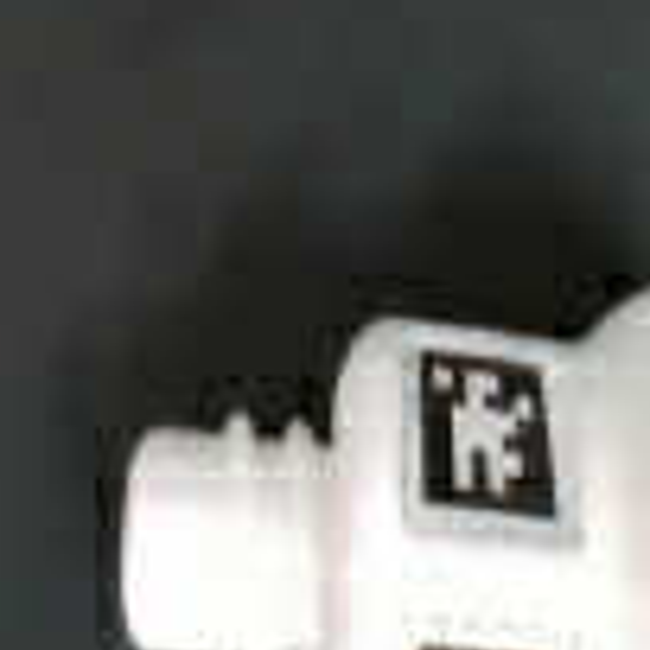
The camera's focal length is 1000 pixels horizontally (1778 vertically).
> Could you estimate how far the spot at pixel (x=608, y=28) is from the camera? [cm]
~18.4 cm
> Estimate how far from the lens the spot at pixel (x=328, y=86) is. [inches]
~6.9 in
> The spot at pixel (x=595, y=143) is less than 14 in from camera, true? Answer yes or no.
Yes
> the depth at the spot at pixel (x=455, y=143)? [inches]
~7.1 in
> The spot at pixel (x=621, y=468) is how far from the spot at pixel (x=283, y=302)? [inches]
~2.5 in
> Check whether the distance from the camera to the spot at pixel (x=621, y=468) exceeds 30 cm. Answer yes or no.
No
